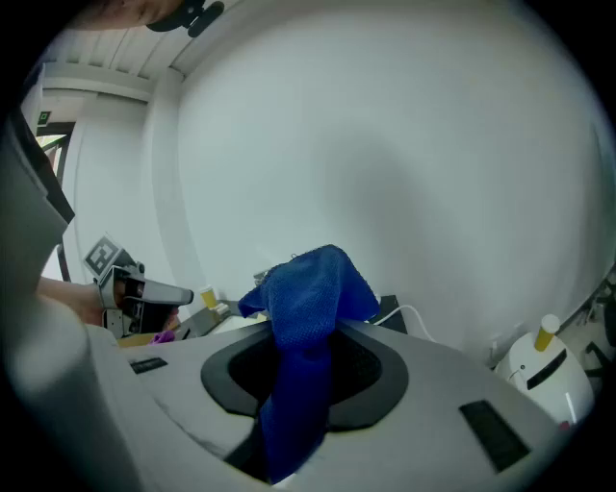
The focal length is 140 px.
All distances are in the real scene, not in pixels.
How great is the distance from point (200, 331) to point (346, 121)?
112.4 centimetres

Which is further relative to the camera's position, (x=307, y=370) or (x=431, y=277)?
(x=431, y=277)

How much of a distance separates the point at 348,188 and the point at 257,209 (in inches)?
15.62

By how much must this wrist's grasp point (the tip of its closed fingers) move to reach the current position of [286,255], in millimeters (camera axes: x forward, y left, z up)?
(517, 89, 19)

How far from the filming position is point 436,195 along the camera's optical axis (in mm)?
372

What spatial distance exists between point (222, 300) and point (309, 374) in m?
1.04

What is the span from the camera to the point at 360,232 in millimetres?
498

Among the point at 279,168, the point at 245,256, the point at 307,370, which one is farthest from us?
the point at 245,256

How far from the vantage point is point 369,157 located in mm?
419

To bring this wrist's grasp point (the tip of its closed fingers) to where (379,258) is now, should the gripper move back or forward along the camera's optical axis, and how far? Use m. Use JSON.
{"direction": "forward", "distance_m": 0.388}

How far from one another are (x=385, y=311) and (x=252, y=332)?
0.48 m

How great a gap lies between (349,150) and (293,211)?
1.009 feet

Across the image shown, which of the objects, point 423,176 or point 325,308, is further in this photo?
point 423,176

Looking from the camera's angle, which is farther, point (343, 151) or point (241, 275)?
point (241, 275)

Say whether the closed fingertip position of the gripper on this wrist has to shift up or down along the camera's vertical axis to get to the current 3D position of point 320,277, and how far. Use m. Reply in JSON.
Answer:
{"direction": "up", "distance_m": 0.033}

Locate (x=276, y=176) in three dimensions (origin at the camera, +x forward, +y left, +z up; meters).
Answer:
(0.547, 0.129, 0.287)

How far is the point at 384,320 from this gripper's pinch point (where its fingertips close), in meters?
0.41

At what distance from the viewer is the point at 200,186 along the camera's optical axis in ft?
2.33

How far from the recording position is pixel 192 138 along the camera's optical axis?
64.2 cm

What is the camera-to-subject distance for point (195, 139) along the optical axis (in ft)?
2.09

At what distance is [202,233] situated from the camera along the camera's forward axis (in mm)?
794

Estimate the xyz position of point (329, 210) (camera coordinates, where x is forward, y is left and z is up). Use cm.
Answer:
(51.7, -7.6, 13.2)

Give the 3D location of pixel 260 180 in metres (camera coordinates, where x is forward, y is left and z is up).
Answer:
(0.576, 0.207, 0.289)

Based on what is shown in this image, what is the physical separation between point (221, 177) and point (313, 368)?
84.8 cm

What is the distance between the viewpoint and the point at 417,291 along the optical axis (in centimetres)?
46.6

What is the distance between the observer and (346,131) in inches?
16.39

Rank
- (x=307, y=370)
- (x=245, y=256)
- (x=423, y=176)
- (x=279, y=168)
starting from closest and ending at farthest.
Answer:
(x=307, y=370) → (x=423, y=176) → (x=279, y=168) → (x=245, y=256)
